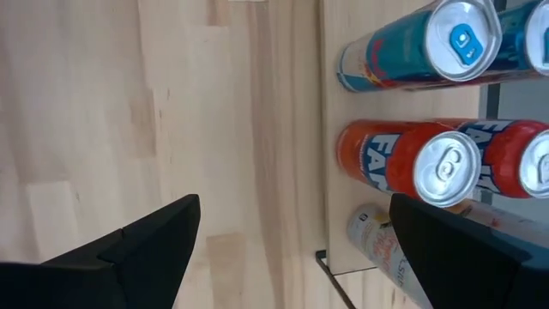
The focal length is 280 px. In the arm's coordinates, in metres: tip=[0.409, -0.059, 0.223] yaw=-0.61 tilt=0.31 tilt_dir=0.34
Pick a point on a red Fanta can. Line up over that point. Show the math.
Red Fanta can: pixel (414, 159)
Going straight down, the gripper lands at: (245, 151)
Gap right in the image ≈ 0.101 m
Gap up in the image ≈ 0.009 m (as if seen from straight overhead; perspective puts the point's pixel below the landing spot)
Image right, in the arm's axes = (cos(yaw), sin(yaw)) = (cos(-0.61), sin(-0.61)) = (0.820, -0.573)
Image up, in the arm's axes = (-sin(yaw), cos(yaw)) = (0.573, 0.820)
Move = gap right × image right + gap up × image up = 0.101 × (0.820, -0.573) + 0.009 × (0.573, 0.820) = (0.088, -0.050) m
Goal = tip + move = (0.409, -0.059) + (0.088, -0.050) = (0.497, -0.109) m
Length of the move = √(0.088² + (-0.050)²) = 0.101 m
Lined up before the move (within 0.02 m)? 0.101 ≥ 0.02, so no
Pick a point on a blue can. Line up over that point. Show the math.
Blue can: pixel (435, 46)
Going straight down, the gripper lands at: (245, 151)
Gap right in the image ≈ 0.099 m
Gap up in the image ≈ 0.079 m
Image right, in the arm's axes = (cos(yaw), sin(yaw)) = (cos(-0.61), sin(-0.61)) = (0.820, -0.573)
Image up, in the arm's axes = (-sin(yaw), cos(yaw)) = (0.573, 0.820)
Move = gap right × image right + gap up × image up = 0.099 × (0.820, -0.573) + 0.079 × (0.573, 0.820) = (0.126, 0.008) m
Goal = tip + move = (0.409, -0.059) + (0.126, 0.008) = (0.535, -0.051) m
Length of the move = √(0.126² + 0.008²) = 0.126 m
Lined up before the move (within 0.02 m)? 0.126 ≥ 0.02, so no
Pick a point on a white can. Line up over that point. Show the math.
White can: pixel (371, 231)
Going straight down, the gripper lands at: (245, 151)
Gap right in the image ≈ 0.120 m
Gap up in the image ≈ -0.074 m
Image right, in the arm's axes = (cos(yaw), sin(yaw)) = (cos(-0.61), sin(-0.61)) = (0.820, -0.573)
Image up, in the arm's axes = (-sin(yaw), cos(yaw)) = (0.573, 0.820)
Move = gap right × image right + gap up × image up = 0.120 × (0.820, -0.573) + (-0.074) × (0.573, 0.820) = (0.056, -0.129) m
Goal = tip + move = (0.409, -0.059) + (0.056, -0.129) = (0.465, -0.188) m
Length of the move = √(0.056² + (-0.129)²) = 0.141 m
Lined up before the move (within 0.02 m)? 0.141 ≥ 0.02, so no
